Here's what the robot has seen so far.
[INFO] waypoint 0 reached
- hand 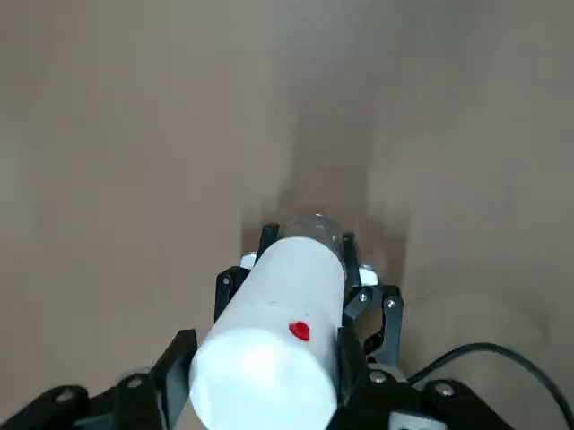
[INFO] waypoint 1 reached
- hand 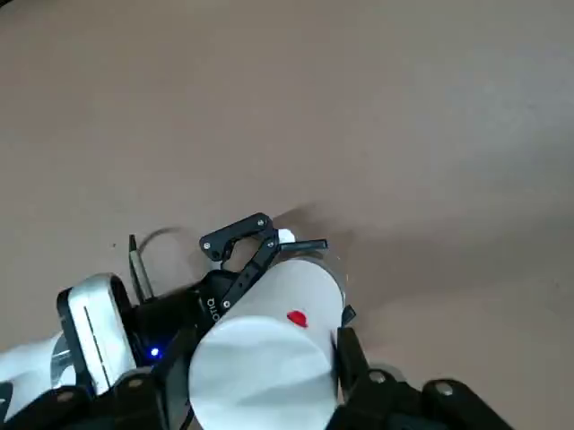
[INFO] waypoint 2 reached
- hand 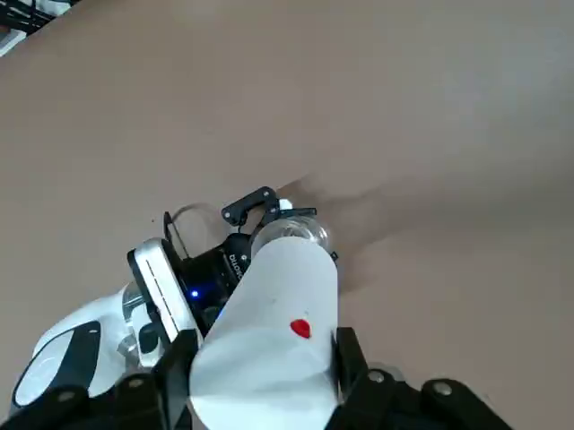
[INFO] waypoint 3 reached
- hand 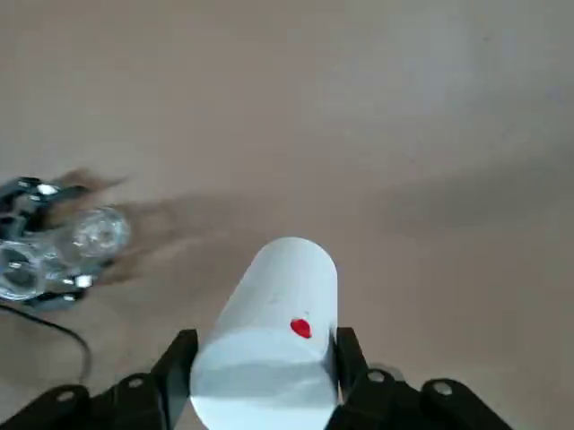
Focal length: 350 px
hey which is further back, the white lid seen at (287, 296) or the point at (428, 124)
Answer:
the point at (428, 124)
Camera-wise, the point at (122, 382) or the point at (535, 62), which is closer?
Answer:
the point at (122, 382)
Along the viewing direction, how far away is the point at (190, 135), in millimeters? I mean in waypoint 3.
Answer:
418mm
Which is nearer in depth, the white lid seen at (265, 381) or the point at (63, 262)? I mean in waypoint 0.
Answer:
the white lid seen at (265, 381)
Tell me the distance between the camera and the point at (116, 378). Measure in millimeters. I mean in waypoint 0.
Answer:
379mm
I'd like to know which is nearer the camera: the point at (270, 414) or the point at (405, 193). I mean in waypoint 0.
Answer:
the point at (270, 414)
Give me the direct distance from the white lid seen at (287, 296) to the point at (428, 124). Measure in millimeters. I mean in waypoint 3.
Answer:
339mm
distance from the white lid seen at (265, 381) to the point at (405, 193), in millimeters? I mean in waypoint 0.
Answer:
205mm
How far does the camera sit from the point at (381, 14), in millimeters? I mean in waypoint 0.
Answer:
255mm
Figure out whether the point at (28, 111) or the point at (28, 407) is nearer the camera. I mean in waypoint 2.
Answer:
the point at (28, 407)
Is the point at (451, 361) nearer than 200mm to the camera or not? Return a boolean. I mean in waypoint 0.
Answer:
false
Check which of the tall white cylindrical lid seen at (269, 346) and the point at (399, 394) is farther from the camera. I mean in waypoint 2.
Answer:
the tall white cylindrical lid seen at (269, 346)
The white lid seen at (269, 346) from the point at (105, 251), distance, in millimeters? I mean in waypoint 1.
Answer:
305mm
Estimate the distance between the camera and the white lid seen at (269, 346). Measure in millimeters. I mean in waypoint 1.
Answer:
125mm
